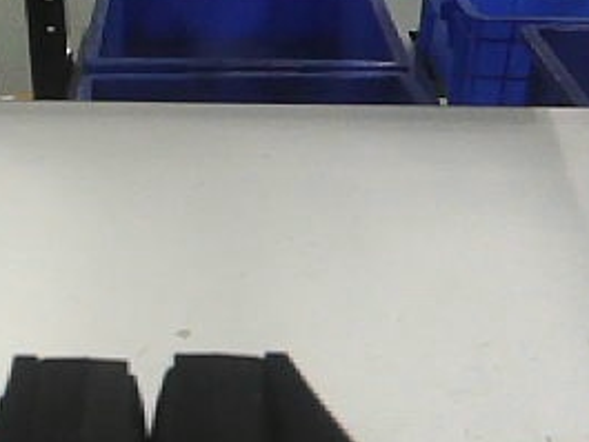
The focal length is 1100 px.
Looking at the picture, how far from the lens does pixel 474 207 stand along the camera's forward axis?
1.756 ft

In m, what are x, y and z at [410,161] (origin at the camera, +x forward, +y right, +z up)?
(0.558, 0.057, 0.030)

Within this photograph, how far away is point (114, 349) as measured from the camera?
44.7 centimetres

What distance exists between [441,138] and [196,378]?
0.48 metres

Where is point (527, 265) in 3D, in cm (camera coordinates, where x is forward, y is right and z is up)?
(50.9, 10.2, -1.9)

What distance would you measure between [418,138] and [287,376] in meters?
0.47

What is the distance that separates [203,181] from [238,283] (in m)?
0.07

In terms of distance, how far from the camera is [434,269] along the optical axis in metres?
0.50

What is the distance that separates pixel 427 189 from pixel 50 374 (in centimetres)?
44.5

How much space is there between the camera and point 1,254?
0.48 metres

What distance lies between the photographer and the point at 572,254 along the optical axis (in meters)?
0.52

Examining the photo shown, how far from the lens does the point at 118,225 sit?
1.650ft

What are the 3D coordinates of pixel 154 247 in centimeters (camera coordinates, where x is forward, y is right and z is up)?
(49.5, -6.3, -1.2)

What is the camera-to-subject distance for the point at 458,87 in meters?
1.30

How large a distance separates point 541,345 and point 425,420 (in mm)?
66

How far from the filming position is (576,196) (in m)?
0.55

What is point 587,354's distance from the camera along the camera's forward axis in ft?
1.56

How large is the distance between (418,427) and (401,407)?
0.035 feet
